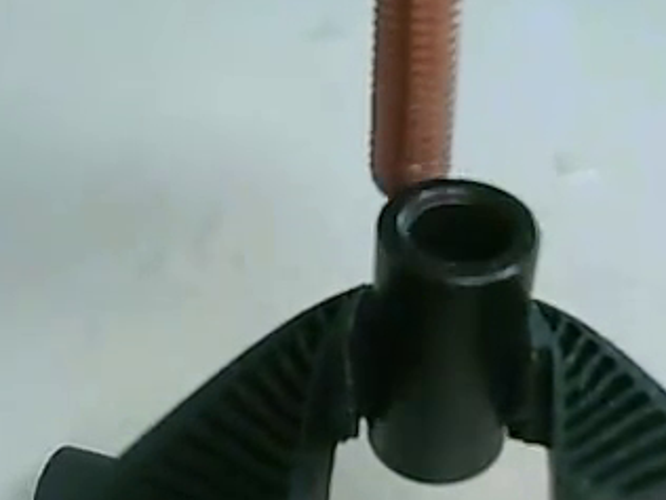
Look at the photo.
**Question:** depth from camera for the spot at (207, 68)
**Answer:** 14.9 inches

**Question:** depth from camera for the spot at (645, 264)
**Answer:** 11.6 inches

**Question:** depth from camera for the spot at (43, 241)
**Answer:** 12.0 inches

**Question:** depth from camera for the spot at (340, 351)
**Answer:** 4.9 inches

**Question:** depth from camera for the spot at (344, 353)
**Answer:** 4.9 inches

